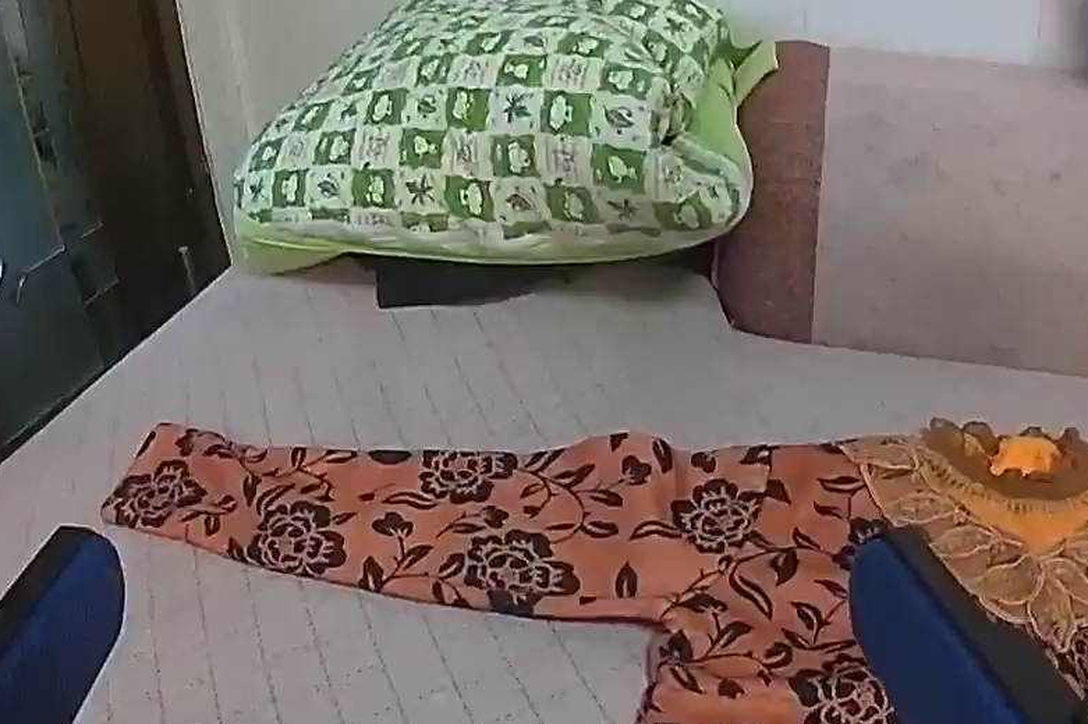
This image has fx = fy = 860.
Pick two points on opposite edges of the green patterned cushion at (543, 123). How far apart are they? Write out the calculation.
Physical span ≈ 49.1 cm
Edge pixels: (249, 148), (730, 108)
Apparent span = √((730 − 249)² + (148 − 108)²) = 483 px
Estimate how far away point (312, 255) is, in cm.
86.8
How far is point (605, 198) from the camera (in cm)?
69.4
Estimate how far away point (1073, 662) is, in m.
0.385
